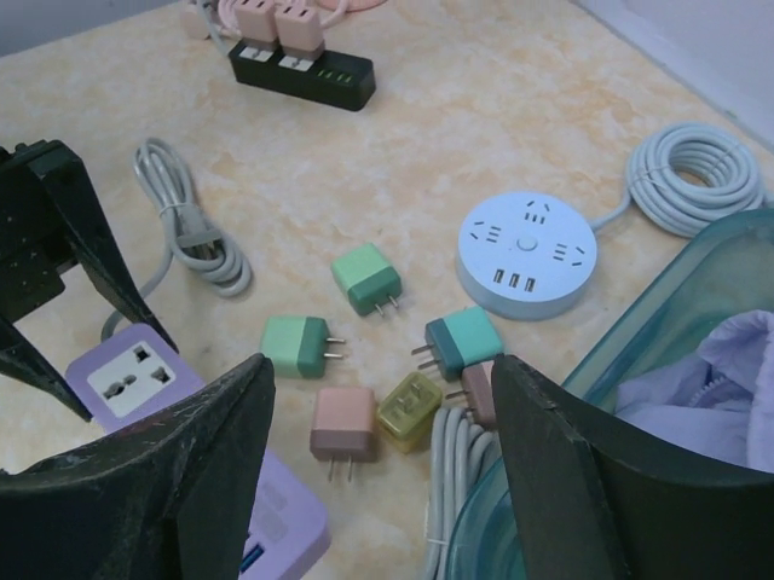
Centering the tool tip on the free white socket at (526, 238) calls for a sideways translation of 0.104 m right.
The left-right offset of the green plug at (367, 277) with respect to the end effector is 0.022 m left.
The free white socket at (526, 238) lies ahead of the gripper tips, along the gripper axis, by 0.218 m.
